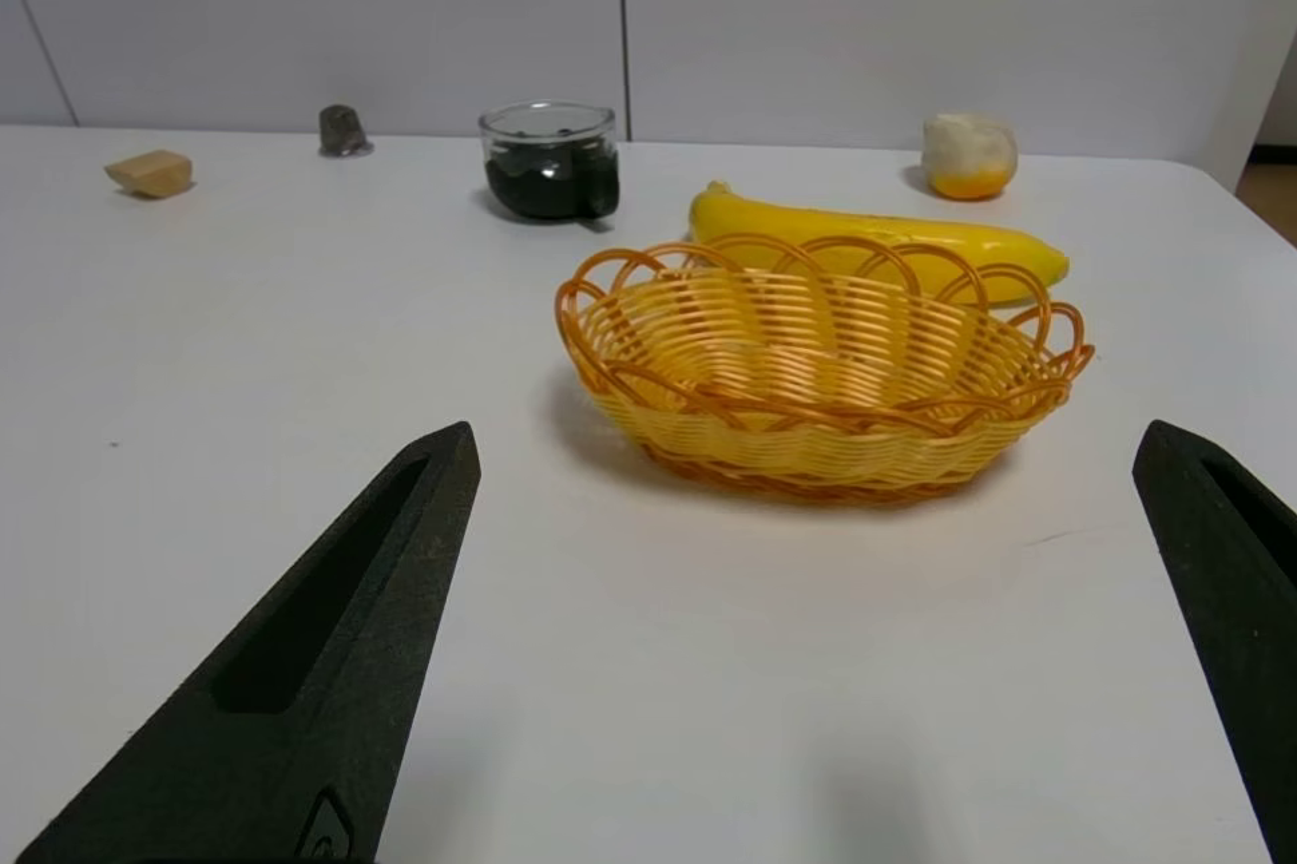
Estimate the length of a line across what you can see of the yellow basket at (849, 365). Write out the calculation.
Actual size ~ 16.6 cm
Opposite edges: (574, 362), (1076, 375)
Apparent size = sqrt((1076 - 574)**2 + (375 - 362)**2) = 502 px
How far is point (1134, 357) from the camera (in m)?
0.392
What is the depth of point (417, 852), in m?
0.203
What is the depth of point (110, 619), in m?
0.261
